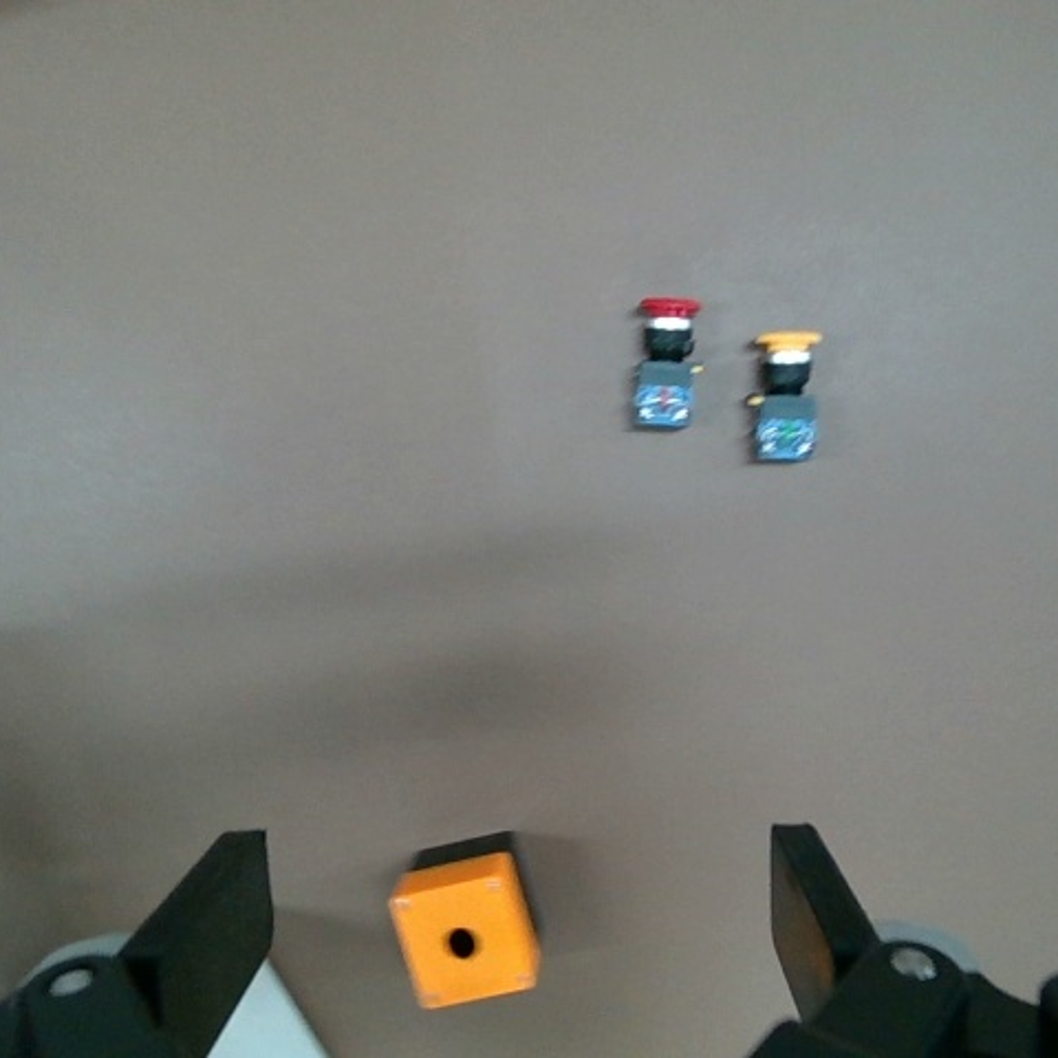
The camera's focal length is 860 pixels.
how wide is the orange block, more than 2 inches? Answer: yes
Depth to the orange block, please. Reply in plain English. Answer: Roughly 20.8 inches from the viewpoint.
